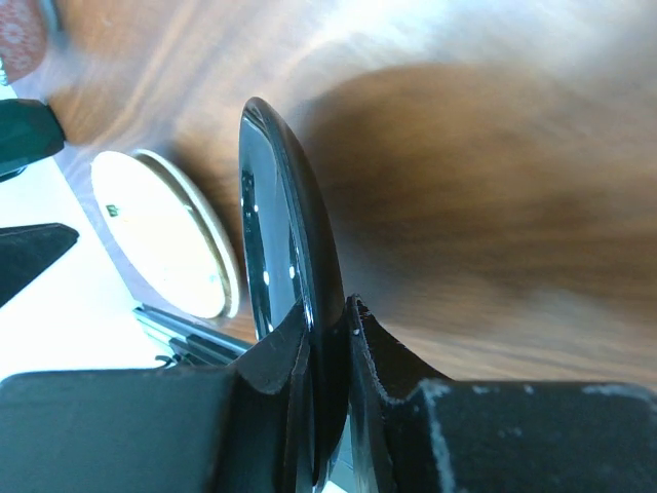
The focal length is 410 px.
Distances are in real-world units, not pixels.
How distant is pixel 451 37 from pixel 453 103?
0.064ft

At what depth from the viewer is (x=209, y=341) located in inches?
19.35

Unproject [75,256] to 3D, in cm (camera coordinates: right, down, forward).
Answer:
(-44.4, 0.6, 67.9)

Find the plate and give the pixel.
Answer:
(293, 258)

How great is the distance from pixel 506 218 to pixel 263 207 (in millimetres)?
111

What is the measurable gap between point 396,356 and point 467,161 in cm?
8.1

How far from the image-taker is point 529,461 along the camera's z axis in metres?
0.030

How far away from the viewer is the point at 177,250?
1.140 ft

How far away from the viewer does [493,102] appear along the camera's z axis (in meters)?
0.123

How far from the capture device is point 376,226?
0.185 meters

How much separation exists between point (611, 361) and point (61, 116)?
0.586 meters

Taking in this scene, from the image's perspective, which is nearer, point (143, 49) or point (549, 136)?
point (549, 136)

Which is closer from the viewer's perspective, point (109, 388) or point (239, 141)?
point (109, 388)

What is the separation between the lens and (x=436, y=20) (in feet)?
0.401

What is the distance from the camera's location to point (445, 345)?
19.1 cm

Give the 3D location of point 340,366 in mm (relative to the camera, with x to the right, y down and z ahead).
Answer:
(1, 30, 106)

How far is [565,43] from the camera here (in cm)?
10.3

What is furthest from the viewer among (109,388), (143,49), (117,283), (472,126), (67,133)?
(117,283)
